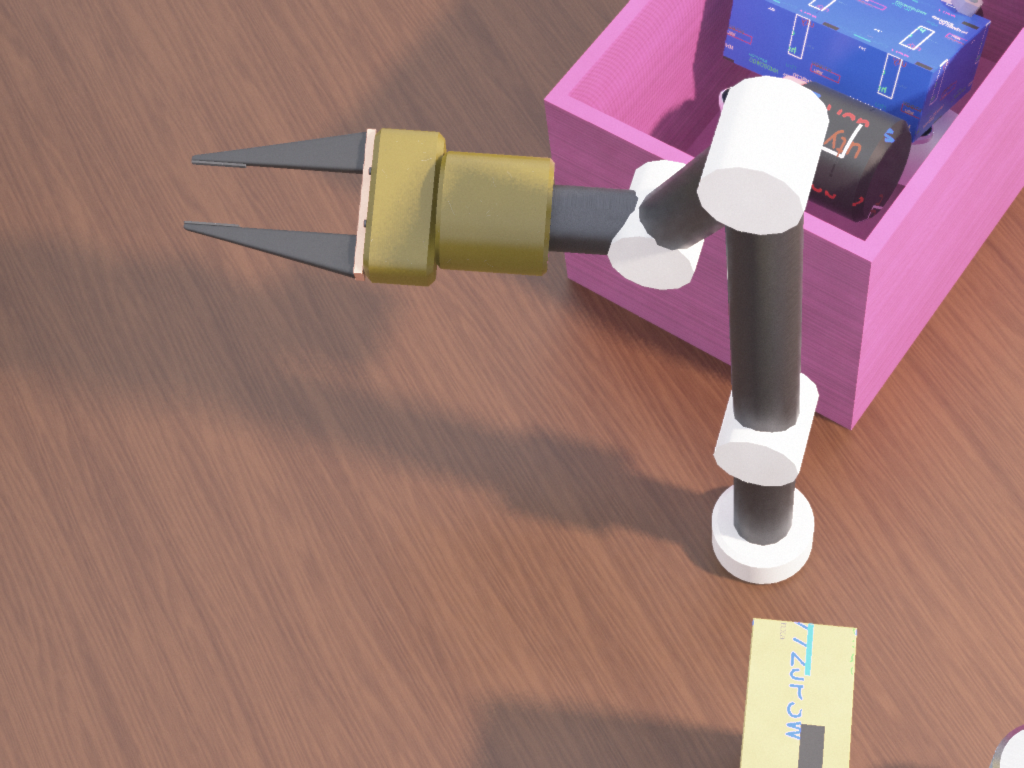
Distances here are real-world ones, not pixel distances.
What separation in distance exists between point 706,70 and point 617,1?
0.18 meters

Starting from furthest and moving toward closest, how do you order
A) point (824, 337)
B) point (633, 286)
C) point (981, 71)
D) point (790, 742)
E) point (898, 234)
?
point (981, 71) > point (633, 286) > point (824, 337) > point (898, 234) > point (790, 742)

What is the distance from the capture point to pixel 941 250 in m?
1.29

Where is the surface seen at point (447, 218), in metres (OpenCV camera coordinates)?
(-0.039, -0.100, 1.074)

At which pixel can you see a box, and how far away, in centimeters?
[864, 50], 128.3 centimeters

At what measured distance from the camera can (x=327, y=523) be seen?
4.372ft

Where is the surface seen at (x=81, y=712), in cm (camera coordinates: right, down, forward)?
(-30.9, 23.6, 127.4)

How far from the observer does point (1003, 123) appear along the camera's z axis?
1.26 meters

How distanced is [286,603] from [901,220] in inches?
20.41

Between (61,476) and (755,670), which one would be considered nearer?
(755,670)

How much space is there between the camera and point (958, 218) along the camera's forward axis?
1.29m

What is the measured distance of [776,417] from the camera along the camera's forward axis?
1096 millimetres

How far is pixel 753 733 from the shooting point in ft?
3.28

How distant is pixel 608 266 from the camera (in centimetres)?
136.8

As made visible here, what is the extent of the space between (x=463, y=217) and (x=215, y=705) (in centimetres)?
42.3

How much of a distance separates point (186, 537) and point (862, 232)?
0.58 metres

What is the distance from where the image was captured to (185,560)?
132.9 cm
